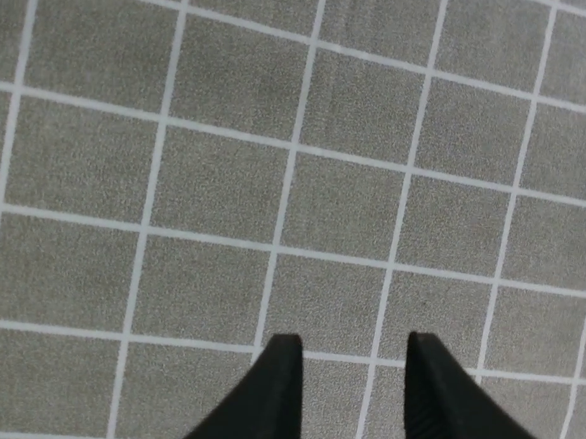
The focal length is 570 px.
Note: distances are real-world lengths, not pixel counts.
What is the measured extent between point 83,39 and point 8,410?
13.1 cm

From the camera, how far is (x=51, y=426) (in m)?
0.211

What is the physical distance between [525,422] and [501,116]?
131 millimetres

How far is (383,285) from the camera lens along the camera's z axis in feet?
0.740

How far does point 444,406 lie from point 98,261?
6.02 inches

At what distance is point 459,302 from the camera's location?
0.759 feet

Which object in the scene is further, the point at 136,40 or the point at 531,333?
the point at 531,333

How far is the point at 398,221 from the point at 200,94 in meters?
0.088

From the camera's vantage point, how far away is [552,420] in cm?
24.3

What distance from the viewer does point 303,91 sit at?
213 millimetres

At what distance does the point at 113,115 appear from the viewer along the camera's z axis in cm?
20.3

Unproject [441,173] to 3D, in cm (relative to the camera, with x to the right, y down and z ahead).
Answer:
(5.9, -1.8, 22.5)

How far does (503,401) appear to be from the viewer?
239mm

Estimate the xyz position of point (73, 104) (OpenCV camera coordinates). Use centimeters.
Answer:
(-7.4, -3.9, 20.1)

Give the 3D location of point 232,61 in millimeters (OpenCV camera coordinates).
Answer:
(-21, -56, 208)

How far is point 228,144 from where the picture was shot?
0.211m

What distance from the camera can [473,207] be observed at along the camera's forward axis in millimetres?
228

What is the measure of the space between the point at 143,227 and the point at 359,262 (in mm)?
81

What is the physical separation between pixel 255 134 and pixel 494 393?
147 millimetres
